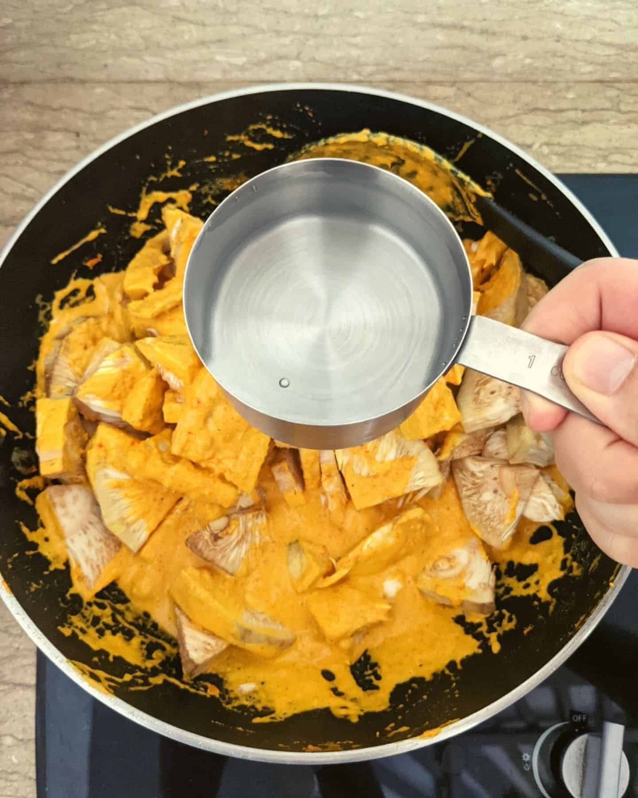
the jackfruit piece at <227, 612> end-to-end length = 46 mm
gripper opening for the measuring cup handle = 15 mm
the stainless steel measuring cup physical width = 95 mm
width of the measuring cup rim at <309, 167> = 87 mm
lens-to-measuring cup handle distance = 205 mm
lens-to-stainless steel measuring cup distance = 254 mm
